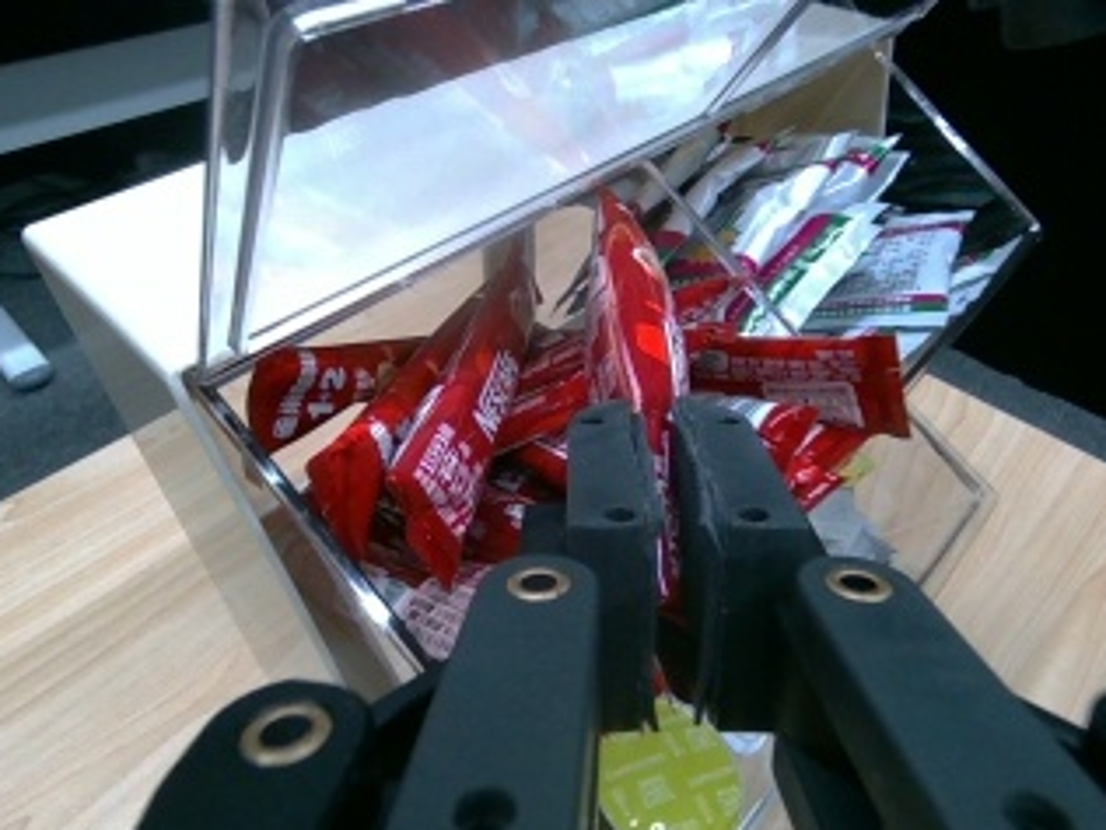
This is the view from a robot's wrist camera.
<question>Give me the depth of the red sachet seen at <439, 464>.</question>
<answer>Maybe 14.0 cm.</answer>
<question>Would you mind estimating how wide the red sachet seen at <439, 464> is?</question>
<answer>Just about 1.7 cm.</answer>
